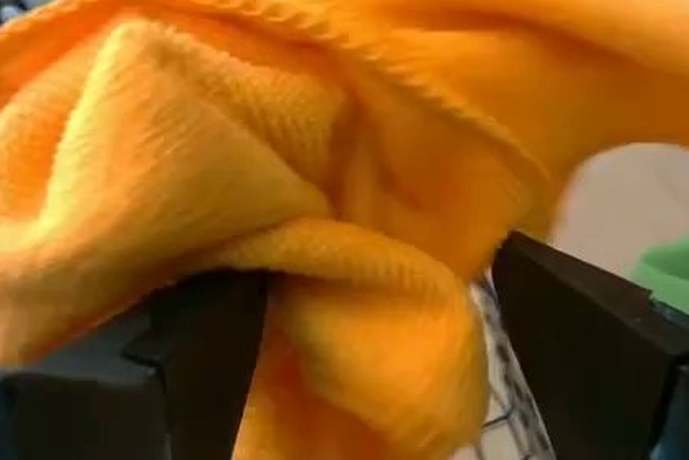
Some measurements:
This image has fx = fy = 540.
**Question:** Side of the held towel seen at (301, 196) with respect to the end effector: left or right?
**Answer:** To bring the tool in line with the held towel seen at (301, 196), nudge it left.

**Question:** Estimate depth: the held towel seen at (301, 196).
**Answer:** The range from the camera to the held towel seen at (301, 196) is 89 millimeters.

